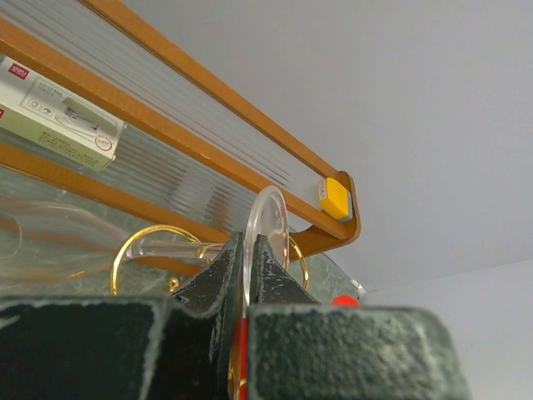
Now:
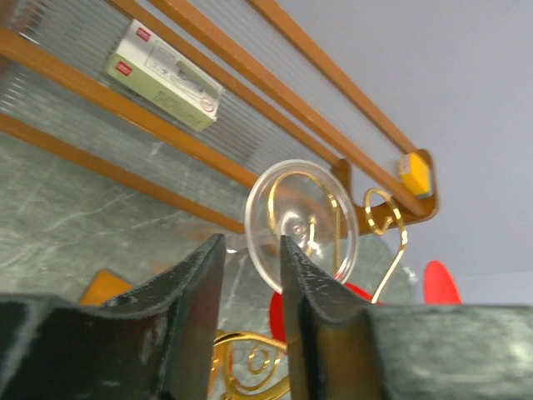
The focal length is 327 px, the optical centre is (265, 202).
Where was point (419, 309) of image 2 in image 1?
on the gripper
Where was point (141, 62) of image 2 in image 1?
[16, 103]
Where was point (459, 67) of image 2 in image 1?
[373, 89]
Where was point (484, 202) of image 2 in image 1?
[415, 213]
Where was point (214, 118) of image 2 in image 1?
[113, 157]
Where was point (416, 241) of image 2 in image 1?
[360, 254]
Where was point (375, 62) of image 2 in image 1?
[295, 86]
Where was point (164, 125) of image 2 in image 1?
[54, 168]
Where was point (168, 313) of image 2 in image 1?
on the gripper
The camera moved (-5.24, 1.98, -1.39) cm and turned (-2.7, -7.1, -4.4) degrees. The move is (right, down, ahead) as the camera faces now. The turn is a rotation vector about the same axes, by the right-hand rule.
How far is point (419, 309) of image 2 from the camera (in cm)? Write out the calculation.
In image 1: it moves with the camera, so can't triangulate
Depth by eye ≈ 3.4 cm
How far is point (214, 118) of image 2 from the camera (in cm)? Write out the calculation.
In image 1: (113, 157)
Lens distortion: small
Corrected for the turn = (113, 157) rotated by (2.7, 7.1, 4.4) degrees = (163, 134)
Disparity in x = 163 - 214 = -51 px
Pixels from centre = 163 - 265 = -102 px
Depth = (focal length × move right - pixels from centre × move ahead) / disparity = (327 × (-5.24) - (-102) × (-1.39)) / (-51) = (-1713.48 - 141.78) / (-51) = -1855.26 / (-51) = 36.4 cm
